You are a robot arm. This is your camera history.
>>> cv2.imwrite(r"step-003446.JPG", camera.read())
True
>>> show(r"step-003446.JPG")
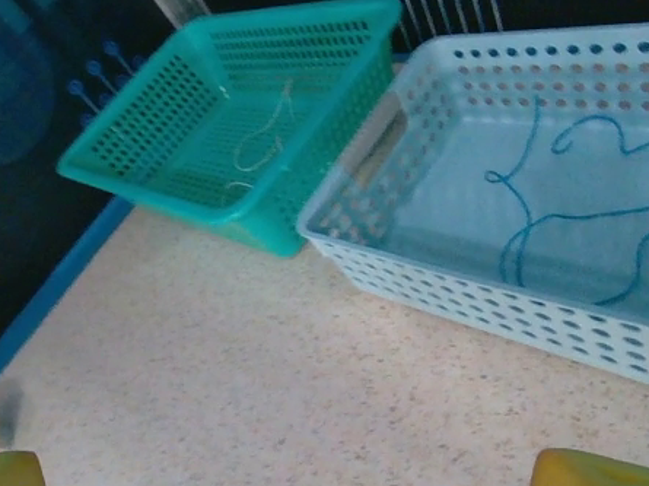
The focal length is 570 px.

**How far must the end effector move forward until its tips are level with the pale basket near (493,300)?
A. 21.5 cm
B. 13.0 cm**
A

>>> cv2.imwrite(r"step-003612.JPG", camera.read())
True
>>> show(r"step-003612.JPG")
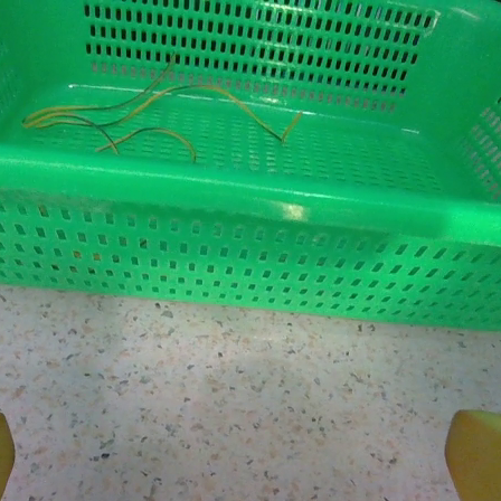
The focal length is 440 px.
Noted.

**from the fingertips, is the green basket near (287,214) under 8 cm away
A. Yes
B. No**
A

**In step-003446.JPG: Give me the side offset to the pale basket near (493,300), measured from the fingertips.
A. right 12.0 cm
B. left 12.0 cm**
A

